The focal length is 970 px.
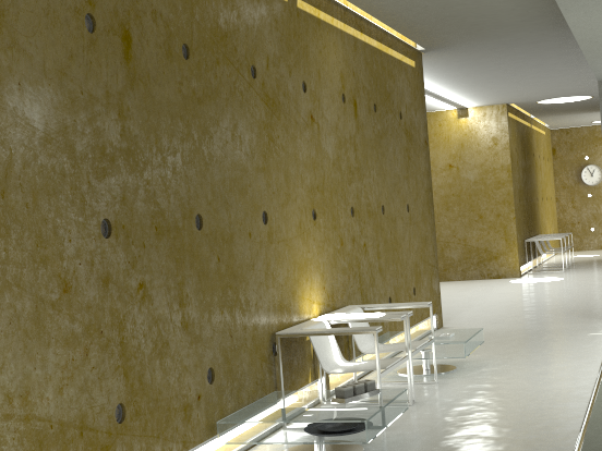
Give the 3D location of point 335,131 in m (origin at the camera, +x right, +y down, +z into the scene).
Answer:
(0.29, -0.80, 8.20)

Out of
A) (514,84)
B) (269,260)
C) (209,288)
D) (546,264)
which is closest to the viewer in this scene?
(209,288)

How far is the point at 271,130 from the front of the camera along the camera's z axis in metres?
6.83

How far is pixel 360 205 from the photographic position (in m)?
8.72

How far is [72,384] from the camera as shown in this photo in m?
4.40

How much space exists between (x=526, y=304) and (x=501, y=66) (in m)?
3.30

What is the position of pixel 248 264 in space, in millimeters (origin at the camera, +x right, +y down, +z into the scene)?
(-341, 250, 6298)

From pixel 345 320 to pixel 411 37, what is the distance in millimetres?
4416

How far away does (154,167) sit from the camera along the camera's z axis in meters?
5.23

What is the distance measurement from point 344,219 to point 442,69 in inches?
212

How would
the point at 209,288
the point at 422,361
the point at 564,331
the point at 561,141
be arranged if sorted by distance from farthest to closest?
the point at 561,141
the point at 564,331
the point at 422,361
the point at 209,288

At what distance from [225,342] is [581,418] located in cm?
234

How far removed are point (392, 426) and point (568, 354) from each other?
2947 millimetres

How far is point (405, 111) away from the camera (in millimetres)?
10545

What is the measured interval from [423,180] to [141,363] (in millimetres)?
6686

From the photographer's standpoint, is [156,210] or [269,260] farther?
[269,260]

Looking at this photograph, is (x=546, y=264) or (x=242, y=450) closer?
(x=242, y=450)

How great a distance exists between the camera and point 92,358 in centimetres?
456

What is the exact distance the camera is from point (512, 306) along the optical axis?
13.1 metres

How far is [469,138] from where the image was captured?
1827 centimetres

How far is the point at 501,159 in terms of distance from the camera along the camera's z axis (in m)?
18.1

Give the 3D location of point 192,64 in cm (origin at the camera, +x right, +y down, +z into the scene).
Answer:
(-64, -95, 574)

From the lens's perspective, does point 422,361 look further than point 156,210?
Yes
